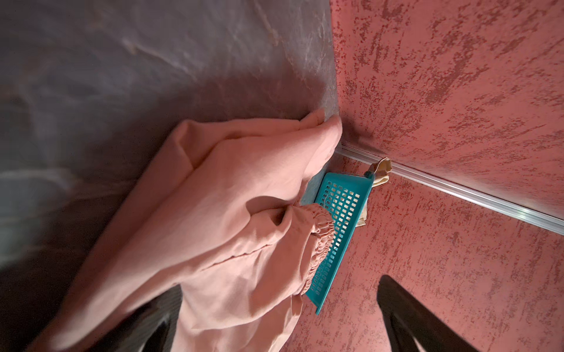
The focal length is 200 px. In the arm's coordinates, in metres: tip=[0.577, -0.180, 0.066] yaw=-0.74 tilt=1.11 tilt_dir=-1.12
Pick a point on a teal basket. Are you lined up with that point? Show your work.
Teal basket: at (343, 192)
Where the gripper would land, going straight down: (232, 261)
Offset right in the picture ≈ 0.303 m
Offset up in the picture ≈ -0.254 m (measured in the arm's xy plane; from this camera angle, the point appears above the landing spot)
Picture right, in the arm's axes = (cos(yaw), sin(yaw)) = (cos(-0.74), sin(-0.74)) = (0.738, -0.674)
Picture up, in the arm's axes = (-sin(yaw), cos(yaw)) = (0.674, 0.738)
Move = offset right × picture right + offset up × picture up = 0.303 × (0.738, -0.674) + (-0.254) × (0.674, 0.738) = (0.052, -0.392) m
Goal = tip + move = (0.577, -0.180) + (0.052, -0.392) = (0.629, -0.572) m
Distance to move = √(0.052² + (-0.392)²) = 0.395 m
Lined up (within 0.02 m)? 0.395 ≥ 0.02, so no
